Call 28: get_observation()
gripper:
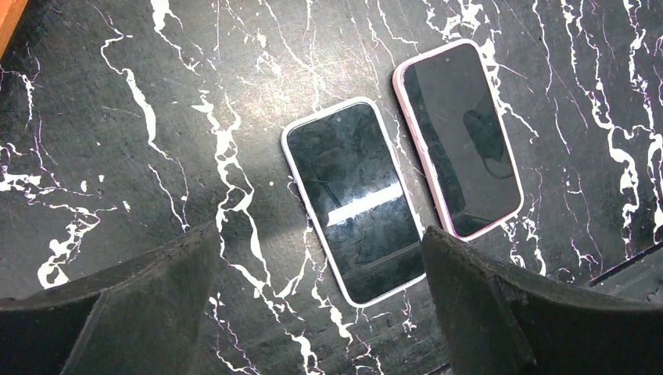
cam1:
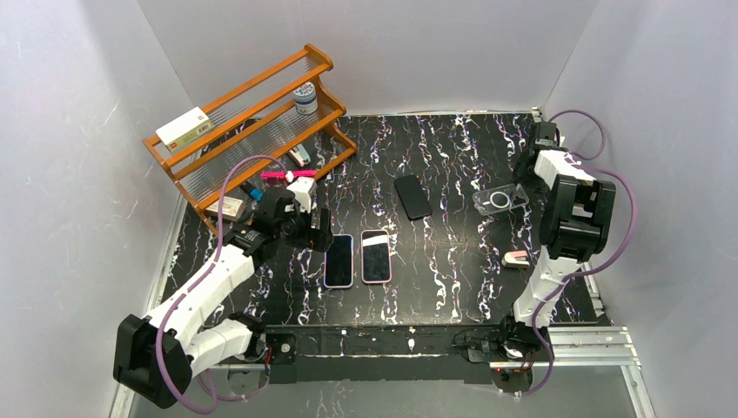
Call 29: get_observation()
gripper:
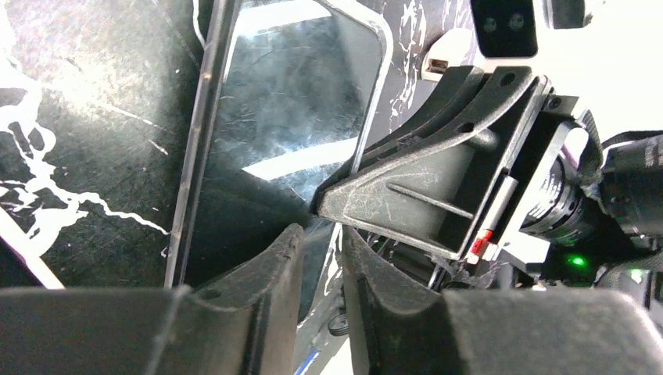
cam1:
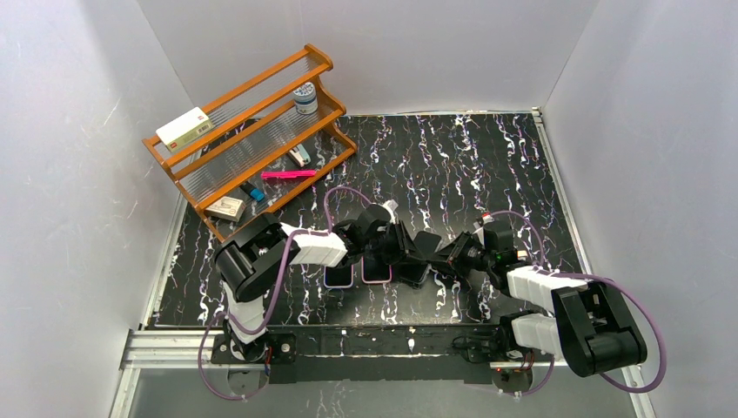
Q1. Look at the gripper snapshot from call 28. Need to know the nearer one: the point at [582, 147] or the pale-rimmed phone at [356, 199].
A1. the pale-rimmed phone at [356, 199]

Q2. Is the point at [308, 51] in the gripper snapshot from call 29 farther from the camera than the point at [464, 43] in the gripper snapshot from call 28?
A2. no

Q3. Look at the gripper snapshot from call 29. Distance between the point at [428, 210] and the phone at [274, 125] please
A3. 9.2 centimeters

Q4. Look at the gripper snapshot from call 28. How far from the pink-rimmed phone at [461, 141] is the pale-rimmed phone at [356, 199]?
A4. 9.7 centimeters

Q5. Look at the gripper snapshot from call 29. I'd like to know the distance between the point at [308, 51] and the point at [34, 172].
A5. 9.5 centimeters

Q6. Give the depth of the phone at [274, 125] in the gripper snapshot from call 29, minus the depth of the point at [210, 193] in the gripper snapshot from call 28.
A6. -10.7 centimeters

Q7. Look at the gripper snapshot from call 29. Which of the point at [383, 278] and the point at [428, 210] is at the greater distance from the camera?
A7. the point at [428, 210]

